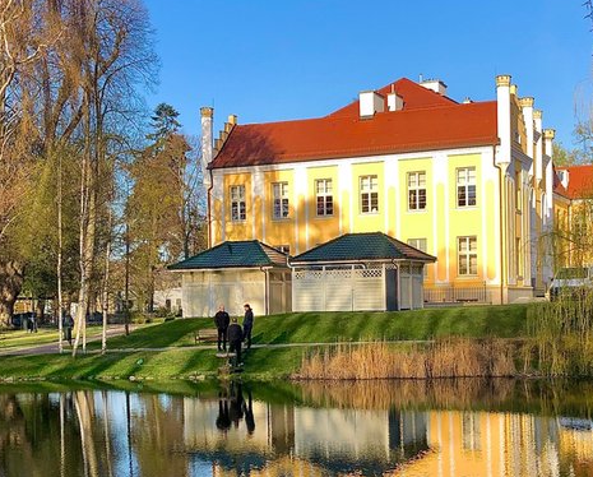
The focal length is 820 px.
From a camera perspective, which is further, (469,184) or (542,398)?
(469,184)

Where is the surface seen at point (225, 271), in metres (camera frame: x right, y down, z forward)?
(-3.41, 1.56, 39.53)

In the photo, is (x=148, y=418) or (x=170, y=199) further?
(x=170, y=199)

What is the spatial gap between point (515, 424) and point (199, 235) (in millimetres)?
51014

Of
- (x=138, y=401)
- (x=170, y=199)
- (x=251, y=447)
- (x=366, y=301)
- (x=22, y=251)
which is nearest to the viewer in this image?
(x=251, y=447)

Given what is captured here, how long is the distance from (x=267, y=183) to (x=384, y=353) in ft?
75.7

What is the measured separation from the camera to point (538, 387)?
22.8m

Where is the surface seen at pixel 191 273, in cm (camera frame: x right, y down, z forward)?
(-506, 171, 4015)

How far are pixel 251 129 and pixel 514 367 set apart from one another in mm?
28888

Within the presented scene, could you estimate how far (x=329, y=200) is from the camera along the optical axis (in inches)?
1810

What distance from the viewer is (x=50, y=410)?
22127 millimetres

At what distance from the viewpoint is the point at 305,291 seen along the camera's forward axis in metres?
37.8

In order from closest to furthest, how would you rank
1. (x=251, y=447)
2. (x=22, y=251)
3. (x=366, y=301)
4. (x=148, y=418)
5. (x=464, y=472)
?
1. (x=464, y=472)
2. (x=251, y=447)
3. (x=148, y=418)
4. (x=366, y=301)
5. (x=22, y=251)

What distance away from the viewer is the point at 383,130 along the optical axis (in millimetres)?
45863

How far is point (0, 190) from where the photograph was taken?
34.1 m

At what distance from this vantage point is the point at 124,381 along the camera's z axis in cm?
2859

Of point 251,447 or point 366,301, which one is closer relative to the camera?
point 251,447

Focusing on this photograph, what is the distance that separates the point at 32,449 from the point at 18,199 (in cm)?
2215

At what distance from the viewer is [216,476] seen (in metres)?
13.1

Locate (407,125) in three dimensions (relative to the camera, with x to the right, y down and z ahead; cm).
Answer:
(618, -628, 4538)

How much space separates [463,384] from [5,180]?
875 inches

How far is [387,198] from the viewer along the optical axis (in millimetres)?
44150

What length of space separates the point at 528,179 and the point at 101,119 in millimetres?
24406
